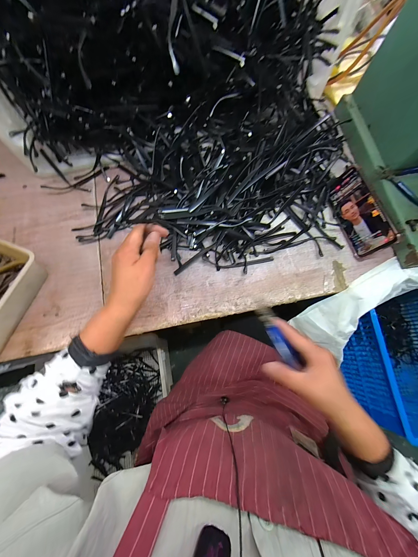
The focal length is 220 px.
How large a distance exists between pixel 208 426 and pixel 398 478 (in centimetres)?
22.0

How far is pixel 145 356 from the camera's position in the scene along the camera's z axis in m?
1.05

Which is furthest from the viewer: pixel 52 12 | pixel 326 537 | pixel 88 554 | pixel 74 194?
pixel 74 194

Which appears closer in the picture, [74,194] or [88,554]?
[88,554]

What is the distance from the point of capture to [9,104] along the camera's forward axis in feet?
1.16

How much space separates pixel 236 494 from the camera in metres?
0.19

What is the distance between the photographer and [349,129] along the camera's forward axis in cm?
50.4

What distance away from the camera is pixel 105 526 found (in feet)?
0.54

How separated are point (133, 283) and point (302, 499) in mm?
273

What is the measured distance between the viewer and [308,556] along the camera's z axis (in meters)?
0.16

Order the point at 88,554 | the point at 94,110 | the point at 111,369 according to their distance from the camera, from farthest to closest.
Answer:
1. the point at 111,369
2. the point at 94,110
3. the point at 88,554

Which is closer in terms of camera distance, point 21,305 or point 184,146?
point 21,305

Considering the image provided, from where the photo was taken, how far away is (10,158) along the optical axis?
474 millimetres

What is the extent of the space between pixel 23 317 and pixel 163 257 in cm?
26.7

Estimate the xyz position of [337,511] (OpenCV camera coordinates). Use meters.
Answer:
(0.112, 0.202, 0.189)

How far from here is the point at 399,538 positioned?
180 mm

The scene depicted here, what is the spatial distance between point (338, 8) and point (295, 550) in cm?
70.3

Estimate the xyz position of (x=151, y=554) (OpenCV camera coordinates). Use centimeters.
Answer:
(-4.1, 19.8, 15.6)

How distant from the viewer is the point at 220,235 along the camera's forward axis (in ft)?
1.36

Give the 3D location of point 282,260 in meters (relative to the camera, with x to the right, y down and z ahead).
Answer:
(0.144, -0.035, 0.429)

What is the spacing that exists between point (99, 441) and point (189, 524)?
100.4 centimetres

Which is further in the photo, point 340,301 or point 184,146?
point 184,146

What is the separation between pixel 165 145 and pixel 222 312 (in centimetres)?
36.9
